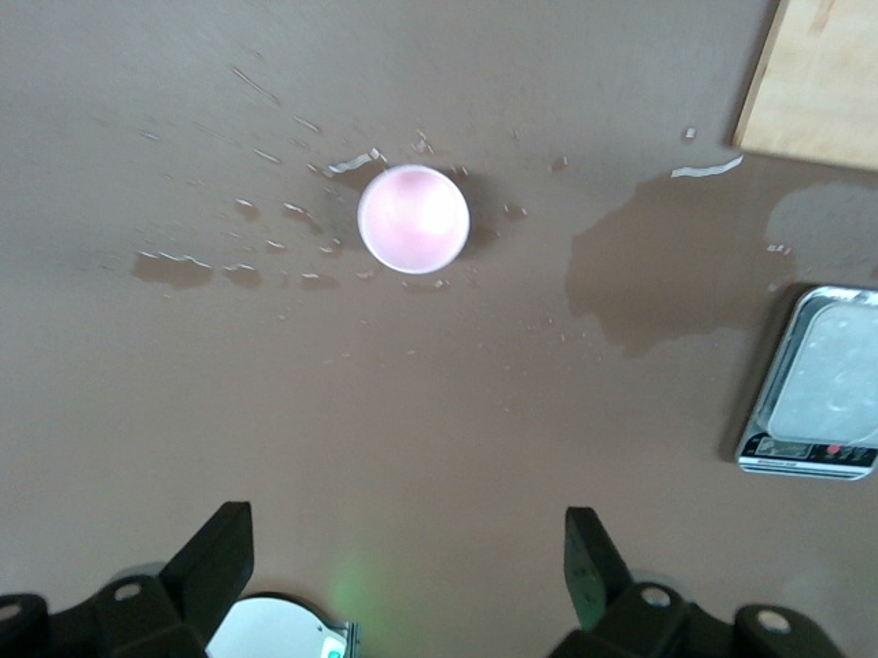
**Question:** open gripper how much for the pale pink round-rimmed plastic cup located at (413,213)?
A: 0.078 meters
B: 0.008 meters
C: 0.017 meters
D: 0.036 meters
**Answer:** A: 0.078 meters

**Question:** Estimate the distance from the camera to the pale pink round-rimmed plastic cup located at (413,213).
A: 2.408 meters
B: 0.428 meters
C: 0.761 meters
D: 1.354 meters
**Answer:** B: 0.428 meters

